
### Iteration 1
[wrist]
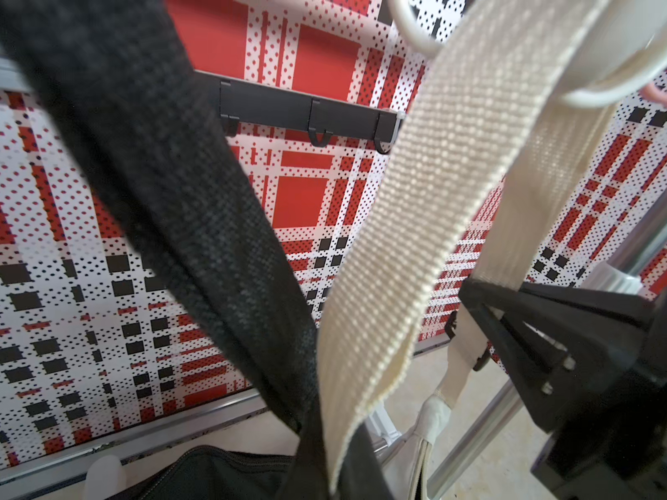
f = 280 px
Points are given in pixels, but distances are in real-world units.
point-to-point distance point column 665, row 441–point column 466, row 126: 12.3 centimeters
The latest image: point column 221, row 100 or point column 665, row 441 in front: Point column 665, row 441
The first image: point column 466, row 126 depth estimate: 5.7 centimeters

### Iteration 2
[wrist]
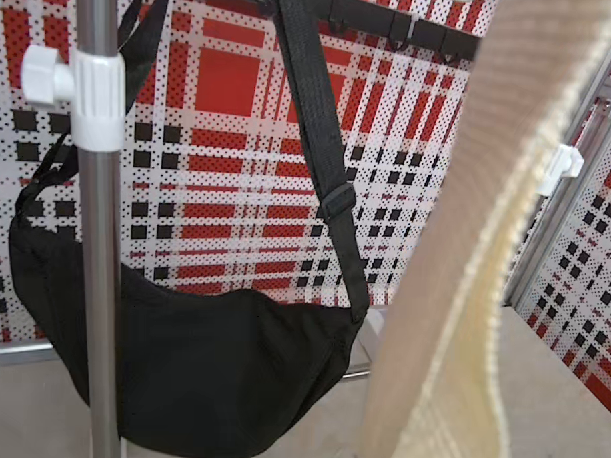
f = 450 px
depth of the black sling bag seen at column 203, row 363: 42.8 centimeters

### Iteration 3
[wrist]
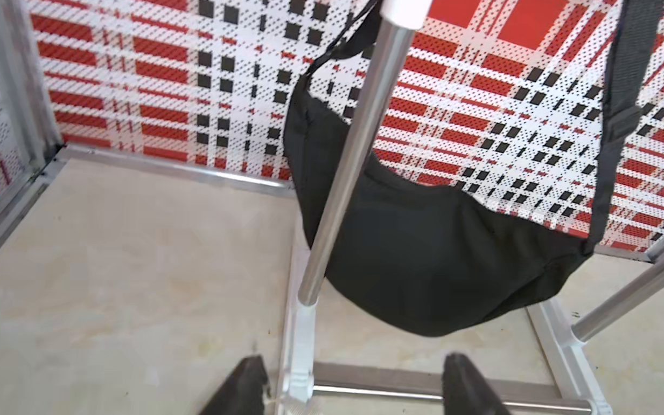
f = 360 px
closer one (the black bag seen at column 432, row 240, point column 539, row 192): The black bag seen at column 432, row 240
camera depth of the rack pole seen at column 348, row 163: 28.7 centimeters
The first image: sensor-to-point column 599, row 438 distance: 11.4 centimeters
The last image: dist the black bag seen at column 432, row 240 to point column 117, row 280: 36.6 centimeters
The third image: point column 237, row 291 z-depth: 47.9 centimeters
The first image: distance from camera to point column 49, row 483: 35.7 centimeters
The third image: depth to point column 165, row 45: 48.1 centimeters
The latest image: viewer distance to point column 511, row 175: 68.1 centimeters
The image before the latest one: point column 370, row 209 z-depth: 75.2 centimeters
